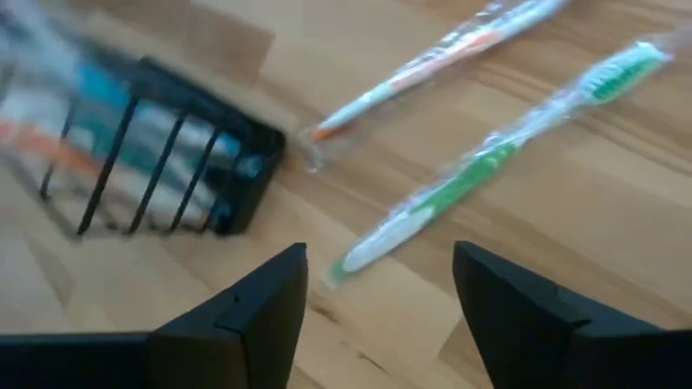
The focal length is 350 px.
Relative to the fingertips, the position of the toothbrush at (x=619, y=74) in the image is higher.
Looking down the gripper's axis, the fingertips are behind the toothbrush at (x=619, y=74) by 6.3 cm.
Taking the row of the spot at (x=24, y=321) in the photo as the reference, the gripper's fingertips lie above it.
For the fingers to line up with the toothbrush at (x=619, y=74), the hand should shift 10.4 cm right.
